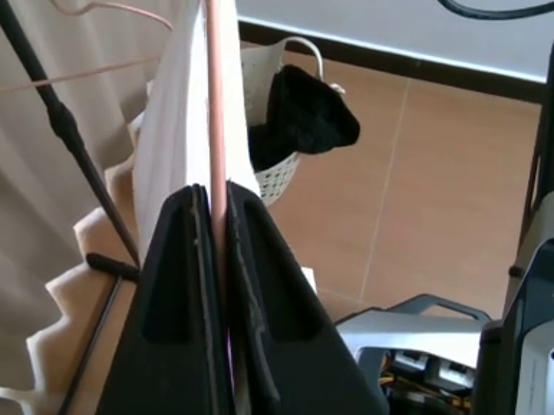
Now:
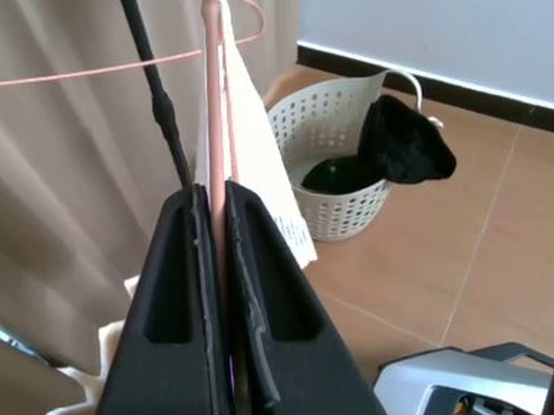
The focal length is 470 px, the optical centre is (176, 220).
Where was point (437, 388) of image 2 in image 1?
[365, 349]
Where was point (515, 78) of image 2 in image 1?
[402, 35]
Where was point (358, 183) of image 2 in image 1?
[270, 157]
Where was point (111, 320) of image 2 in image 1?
[39, 328]
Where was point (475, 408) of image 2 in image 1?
[397, 358]
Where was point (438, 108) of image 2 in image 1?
[334, 70]
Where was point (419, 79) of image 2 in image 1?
[317, 45]
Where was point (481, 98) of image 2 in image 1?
[373, 55]
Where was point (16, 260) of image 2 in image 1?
out of view
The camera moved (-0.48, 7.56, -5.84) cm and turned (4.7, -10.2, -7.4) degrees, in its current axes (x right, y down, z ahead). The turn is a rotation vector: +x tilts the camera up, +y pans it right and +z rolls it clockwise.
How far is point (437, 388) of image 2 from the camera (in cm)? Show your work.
Same point in image 1: (365, 349)
Lens distortion: small
With the camera's turn undone = (365, 349) rotated by (-4.7, 10.2, 7.4) degrees = (454, 438)
Shift in y = 438 - 388 = 50 px
Pixels from centre = 438 - 220 = 218 px
Depth = (focal length * move down - pixels from centre * move ahead) / shift = (470 * 7.56 - 218 * (-5.84)) / 50 = (3553.2 - (-1273.12)) / 50 = 4826.32 / 50 = 96.5 cm
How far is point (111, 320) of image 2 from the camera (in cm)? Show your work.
Same point in image 1: (39, 328)
Lens distortion: small
With the camera's turn undone = (39, 328) rotated by (-4.7, 10.2, 7.4) degrees = (109, 351)
Shift in y = 351 - 320 = 31 px
Pixels from centre = 351 - 220 = 131 px
Depth = (focal length * move down - pixels from centre * move ahead) / shift = (470 * 7.56 - 131 * (-5.84)) / 31 = (3553.2 - (-765.04)) / 31 = 4318.24 / 31 = 139.3 cm
